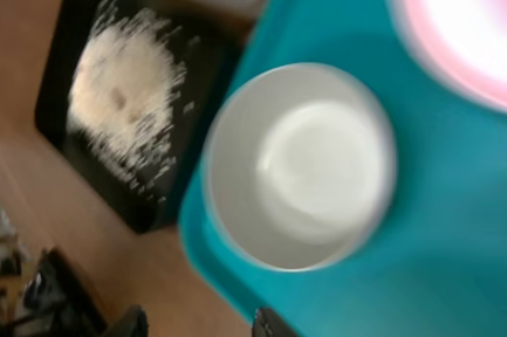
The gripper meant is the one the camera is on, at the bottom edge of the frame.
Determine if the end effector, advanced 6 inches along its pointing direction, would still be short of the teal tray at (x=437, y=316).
No
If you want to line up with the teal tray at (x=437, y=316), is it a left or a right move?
From what I can see, right.
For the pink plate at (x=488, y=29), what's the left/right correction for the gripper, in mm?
143 millimeters right, approximately.
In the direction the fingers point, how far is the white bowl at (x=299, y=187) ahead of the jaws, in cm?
About 16.7 centimeters, forward only.
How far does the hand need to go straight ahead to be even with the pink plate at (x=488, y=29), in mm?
About 131 millimeters.
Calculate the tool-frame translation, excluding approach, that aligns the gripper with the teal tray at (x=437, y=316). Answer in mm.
Shift 131 millimeters right and 77 millimeters down.
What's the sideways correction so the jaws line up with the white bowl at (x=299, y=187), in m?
0.068 meters right, more or less.
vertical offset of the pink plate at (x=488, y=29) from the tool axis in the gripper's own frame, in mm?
Go 66 millimeters up.
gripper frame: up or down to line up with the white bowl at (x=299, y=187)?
The gripper should go down.
